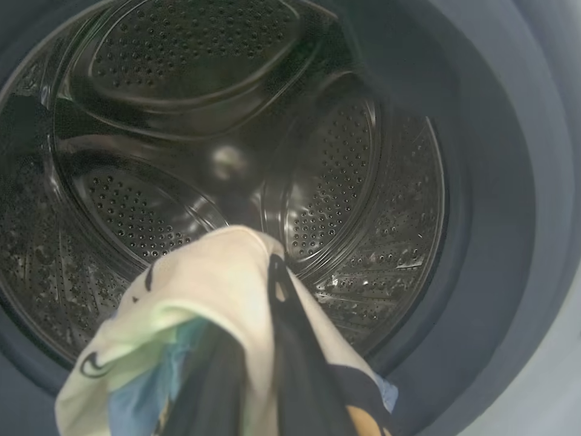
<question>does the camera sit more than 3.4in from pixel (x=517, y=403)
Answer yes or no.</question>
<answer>yes</answer>
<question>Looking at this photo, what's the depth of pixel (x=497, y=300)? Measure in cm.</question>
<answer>14.7cm</answer>
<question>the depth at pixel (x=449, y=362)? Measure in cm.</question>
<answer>17.5cm</answer>
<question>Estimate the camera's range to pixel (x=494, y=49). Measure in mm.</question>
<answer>84mm</answer>
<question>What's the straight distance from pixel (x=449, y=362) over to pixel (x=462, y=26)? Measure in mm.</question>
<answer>170mm</answer>
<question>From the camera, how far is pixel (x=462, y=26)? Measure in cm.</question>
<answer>8.1cm</answer>
